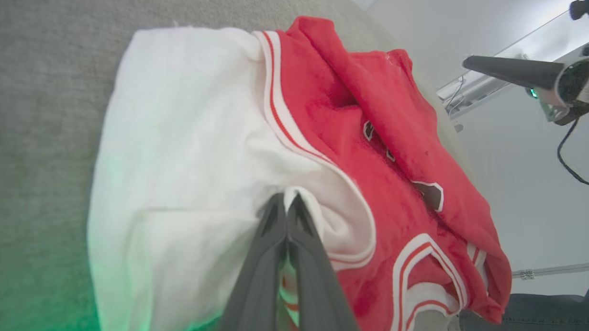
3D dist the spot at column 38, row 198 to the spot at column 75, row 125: 26 mm.
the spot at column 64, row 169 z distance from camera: 72 mm.
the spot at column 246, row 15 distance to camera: 160 mm.
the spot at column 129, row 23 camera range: 101 mm.
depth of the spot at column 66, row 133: 74 mm.
